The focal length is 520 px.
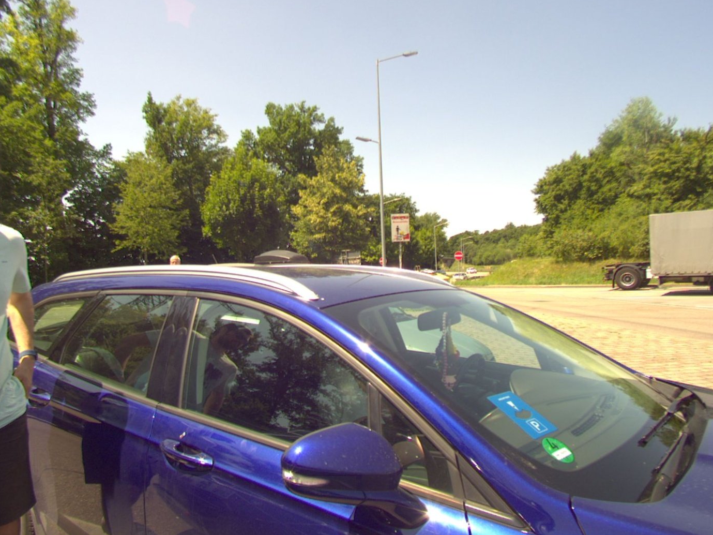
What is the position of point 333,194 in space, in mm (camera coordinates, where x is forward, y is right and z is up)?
(23673, -1134, 3266)

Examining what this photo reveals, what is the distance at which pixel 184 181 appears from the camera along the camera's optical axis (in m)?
45.0

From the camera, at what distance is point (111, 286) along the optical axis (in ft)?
7.15

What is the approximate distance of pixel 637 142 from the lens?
45.3 metres

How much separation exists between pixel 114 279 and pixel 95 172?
4400 centimetres

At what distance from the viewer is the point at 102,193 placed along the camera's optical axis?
1515 inches

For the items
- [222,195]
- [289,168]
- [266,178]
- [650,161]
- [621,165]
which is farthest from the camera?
[289,168]

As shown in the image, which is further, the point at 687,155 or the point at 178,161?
the point at 178,161

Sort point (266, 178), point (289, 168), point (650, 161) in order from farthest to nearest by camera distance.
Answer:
point (289, 168) > point (650, 161) > point (266, 178)

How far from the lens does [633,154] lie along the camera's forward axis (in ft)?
152

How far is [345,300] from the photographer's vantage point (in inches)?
98.9

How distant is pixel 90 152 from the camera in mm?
40713

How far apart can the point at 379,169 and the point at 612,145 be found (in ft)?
111

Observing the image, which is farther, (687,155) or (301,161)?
(301,161)

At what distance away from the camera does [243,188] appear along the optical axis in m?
34.3

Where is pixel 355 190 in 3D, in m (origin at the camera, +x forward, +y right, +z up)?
(24.33, -0.13, 3.50)

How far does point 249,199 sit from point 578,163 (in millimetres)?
31460

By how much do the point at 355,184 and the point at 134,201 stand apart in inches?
562

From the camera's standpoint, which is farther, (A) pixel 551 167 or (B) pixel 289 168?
(B) pixel 289 168

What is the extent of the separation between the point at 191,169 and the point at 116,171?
6.16m

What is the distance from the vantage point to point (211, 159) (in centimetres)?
5572

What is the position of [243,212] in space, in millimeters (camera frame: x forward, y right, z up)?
(34434, -7748, 3653)

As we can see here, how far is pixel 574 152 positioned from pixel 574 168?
111 inches
